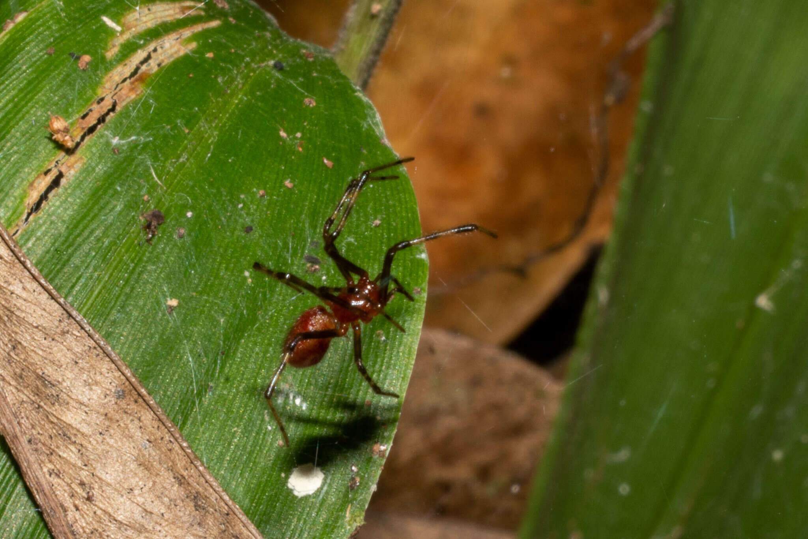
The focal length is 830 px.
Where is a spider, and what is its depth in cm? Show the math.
Pixel: (347, 296)
Edge pixels: (275, 419), (413, 158)
Size in the image = sqrt((413 - 275)^2 + (419 - 158)^2) = 295 px
Real size ≈ 1.1 cm
Distance = focal length * real size / size in the image = 830 * 1.1 / 295 = 3.1 cm
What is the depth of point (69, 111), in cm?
2.5
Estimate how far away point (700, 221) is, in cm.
3.5
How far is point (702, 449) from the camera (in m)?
0.035
